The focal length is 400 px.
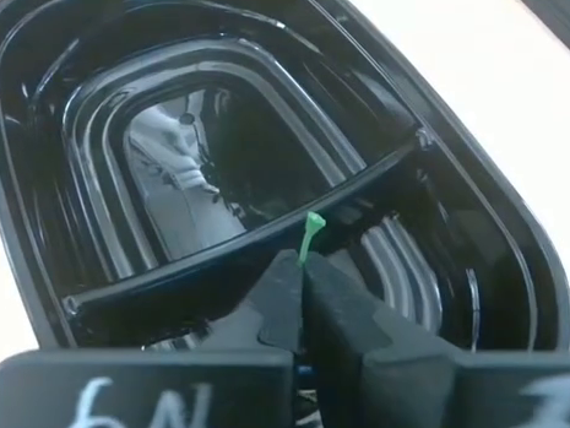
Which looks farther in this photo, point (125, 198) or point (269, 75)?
point (269, 75)

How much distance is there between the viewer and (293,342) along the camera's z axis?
0.06 meters

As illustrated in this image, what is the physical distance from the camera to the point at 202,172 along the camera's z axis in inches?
7.24

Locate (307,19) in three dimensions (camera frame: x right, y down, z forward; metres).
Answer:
(0.010, -0.090, 0.184)

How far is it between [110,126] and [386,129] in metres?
0.13

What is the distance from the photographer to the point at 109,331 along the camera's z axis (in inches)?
5.13

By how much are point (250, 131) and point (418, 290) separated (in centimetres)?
10.4

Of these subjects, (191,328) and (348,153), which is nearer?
(191,328)

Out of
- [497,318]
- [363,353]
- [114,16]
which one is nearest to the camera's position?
[363,353]

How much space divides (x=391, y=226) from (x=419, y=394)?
0.13 m

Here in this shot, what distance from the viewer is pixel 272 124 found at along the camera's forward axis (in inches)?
7.58

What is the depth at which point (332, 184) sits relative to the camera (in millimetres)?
177

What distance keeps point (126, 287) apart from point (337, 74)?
0.420 feet

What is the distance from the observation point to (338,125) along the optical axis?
0.19 metres

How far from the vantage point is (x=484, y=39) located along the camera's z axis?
0.25 m

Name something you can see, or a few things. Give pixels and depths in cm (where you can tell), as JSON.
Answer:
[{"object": "divider", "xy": [233, 259], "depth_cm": 13.8}, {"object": "thin green stalk", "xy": [313, 227]}]

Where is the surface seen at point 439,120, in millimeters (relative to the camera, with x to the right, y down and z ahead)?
(56, -34, 150)

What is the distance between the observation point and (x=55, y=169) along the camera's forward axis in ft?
0.54
